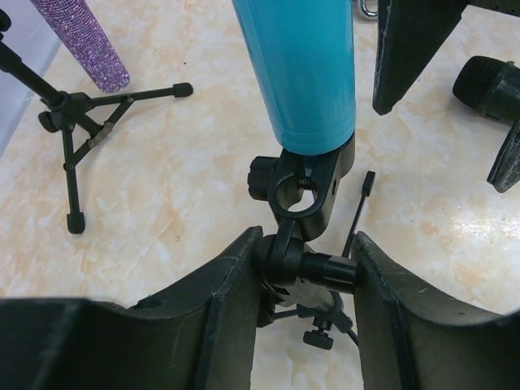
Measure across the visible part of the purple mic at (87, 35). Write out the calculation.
Physical span ≈ 3.8 cm
Opposite edges: (69, 50), (100, 26)
Apparent span = √((100 - 69)² + (50 - 26)²) = 39 px
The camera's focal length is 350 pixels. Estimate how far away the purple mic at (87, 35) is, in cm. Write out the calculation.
Distance from the camera = focal length × physical span / apparent span = 350 × 3.8 / 39 = 34.1 cm
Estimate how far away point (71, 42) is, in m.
0.332
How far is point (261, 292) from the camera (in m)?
0.129
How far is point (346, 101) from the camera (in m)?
0.127
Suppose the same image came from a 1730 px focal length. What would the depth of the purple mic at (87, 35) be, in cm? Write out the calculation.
Distance from the camera = focal length × physical span / apparent span = 1730 × 3.8 / 39 = 168.6 cm
